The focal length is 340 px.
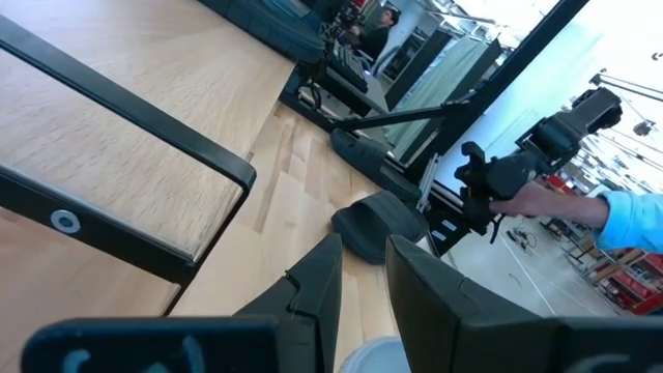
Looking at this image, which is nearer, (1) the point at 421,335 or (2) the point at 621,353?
(2) the point at 621,353

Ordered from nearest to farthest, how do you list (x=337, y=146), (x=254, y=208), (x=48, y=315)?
(x=48, y=315)
(x=254, y=208)
(x=337, y=146)

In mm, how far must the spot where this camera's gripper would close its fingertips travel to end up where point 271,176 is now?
378

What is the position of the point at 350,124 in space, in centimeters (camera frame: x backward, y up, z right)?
(-77.5, 15.0, 3.7)

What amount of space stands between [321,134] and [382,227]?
31.7cm

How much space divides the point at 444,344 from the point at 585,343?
0.031 m

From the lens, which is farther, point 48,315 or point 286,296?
point 48,315

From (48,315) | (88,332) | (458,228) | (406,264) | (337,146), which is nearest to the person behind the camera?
(88,332)

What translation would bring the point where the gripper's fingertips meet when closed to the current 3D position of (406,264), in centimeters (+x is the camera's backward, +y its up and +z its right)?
(2.7, 0.1, 0.8)

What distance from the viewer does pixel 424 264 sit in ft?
0.267

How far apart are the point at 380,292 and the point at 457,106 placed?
51.4 cm

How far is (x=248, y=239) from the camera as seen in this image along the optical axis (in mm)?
350

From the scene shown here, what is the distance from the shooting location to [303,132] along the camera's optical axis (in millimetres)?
663

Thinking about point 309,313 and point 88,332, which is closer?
point 88,332

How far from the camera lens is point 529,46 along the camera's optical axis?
66.5 cm

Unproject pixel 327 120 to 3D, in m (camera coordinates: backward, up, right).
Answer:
(-0.748, 0.154, -0.015)

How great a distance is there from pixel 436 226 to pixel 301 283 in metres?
1.217

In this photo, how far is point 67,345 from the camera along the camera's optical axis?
1.37 inches

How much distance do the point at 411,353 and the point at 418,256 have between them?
2.3cm

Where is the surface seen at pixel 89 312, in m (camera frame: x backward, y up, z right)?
(-0.198, -0.073, -0.146)

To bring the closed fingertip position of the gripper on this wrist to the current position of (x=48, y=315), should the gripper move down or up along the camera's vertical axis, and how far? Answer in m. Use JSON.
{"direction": "down", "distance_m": 0.051}

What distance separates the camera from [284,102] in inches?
28.14

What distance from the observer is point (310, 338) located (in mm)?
35

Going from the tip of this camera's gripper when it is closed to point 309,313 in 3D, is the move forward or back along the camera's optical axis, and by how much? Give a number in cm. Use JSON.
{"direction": "back", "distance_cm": 5.1}

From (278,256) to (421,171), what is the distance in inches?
22.07

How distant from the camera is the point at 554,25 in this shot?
2.093ft

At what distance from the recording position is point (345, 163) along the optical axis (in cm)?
68.5
